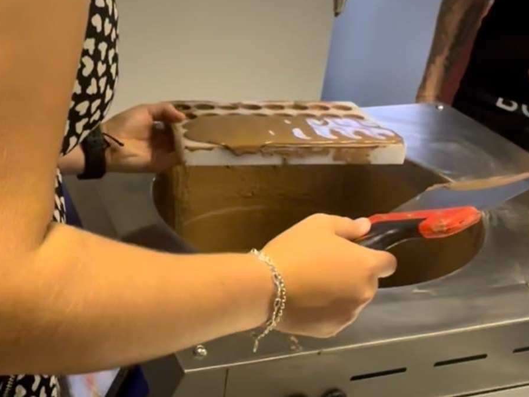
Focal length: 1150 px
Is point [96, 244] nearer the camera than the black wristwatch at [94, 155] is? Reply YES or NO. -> YES
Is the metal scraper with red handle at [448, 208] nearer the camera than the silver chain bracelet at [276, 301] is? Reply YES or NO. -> NO
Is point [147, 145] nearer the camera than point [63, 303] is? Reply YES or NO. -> NO
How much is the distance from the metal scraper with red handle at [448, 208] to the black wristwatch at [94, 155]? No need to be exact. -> 37 centimetres
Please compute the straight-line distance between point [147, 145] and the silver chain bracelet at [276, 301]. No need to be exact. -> 41 centimetres
